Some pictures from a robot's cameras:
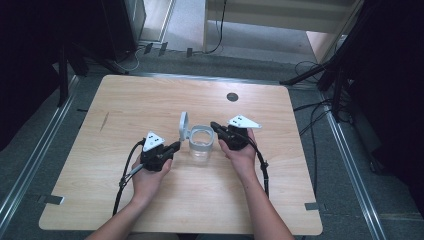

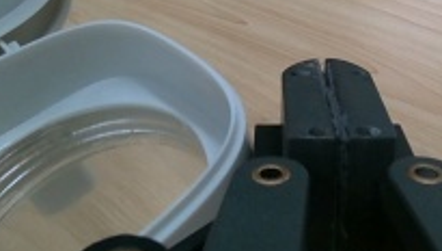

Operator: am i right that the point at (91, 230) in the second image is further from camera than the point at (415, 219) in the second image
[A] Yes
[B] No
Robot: [A] Yes
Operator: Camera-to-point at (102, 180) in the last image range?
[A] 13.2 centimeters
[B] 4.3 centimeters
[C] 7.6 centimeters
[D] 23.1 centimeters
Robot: [D] 23.1 centimeters
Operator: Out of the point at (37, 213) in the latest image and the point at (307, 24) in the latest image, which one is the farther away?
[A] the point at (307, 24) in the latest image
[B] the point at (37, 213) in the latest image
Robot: [A] the point at (307, 24) in the latest image
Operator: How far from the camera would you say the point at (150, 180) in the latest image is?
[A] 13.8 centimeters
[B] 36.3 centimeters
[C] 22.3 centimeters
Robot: [C] 22.3 centimeters
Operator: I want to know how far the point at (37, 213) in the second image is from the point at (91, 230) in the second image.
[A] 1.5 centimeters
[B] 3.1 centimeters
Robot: [B] 3.1 centimeters
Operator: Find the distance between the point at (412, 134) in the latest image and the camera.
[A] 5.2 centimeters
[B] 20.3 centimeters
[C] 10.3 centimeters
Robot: [B] 20.3 centimeters
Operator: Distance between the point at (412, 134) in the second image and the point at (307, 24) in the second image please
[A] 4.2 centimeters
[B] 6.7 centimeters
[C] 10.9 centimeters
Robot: [C] 10.9 centimeters
